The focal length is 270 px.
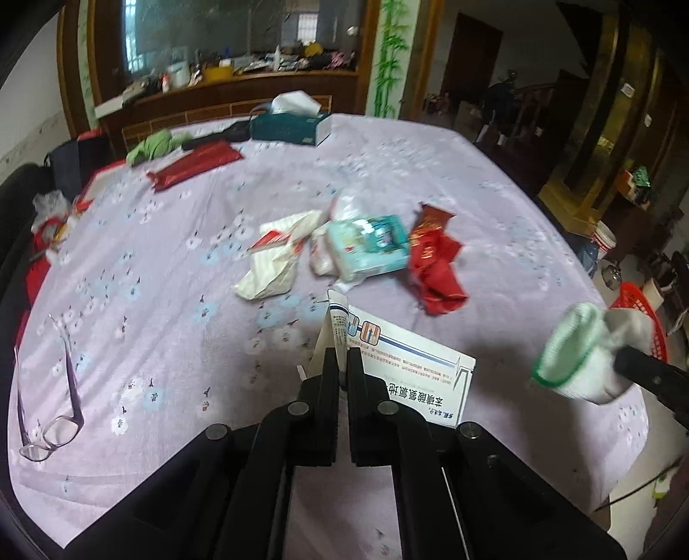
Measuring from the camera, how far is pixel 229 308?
23.1 centimetres

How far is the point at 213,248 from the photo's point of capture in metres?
0.273

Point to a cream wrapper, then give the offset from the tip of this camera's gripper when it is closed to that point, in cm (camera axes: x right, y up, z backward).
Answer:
(276, 262), offset (-5.6, 5.5, -8.7)

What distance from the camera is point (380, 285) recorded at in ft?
0.861

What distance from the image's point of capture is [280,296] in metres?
0.245

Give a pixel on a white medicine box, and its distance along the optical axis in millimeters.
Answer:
(409, 371), 145 millimeters

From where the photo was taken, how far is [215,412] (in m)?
0.172

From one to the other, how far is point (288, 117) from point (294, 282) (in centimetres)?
37.7

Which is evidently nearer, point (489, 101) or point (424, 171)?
point (424, 171)

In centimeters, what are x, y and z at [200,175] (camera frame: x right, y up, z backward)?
(-24.4, 19.0, -37.6)

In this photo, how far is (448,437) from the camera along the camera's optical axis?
2.64 inches

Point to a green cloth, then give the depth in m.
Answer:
(153,146), 0.395 m

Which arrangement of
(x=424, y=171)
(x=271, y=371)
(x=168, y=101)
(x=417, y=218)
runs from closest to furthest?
(x=271, y=371), (x=417, y=218), (x=424, y=171), (x=168, y=101)

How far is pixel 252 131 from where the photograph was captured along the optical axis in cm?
45.2

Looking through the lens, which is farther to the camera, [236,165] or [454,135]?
[454,135]

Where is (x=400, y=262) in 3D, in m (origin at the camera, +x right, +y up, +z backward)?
(0.051, 0.022, -0.232)

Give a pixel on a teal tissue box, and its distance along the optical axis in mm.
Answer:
(293, 124), 428 mm

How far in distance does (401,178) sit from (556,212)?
6.676ft

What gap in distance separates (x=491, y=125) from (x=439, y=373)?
3636 mm

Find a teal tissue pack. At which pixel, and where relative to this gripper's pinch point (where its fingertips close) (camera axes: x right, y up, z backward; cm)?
(370,245), offset (2.4, 7.1, -9.8)

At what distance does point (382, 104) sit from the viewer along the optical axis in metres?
1.047

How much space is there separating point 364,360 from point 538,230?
0.432 meters

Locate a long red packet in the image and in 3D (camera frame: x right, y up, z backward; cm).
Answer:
(194,165), at (-25.7, 20.9, -37.1)
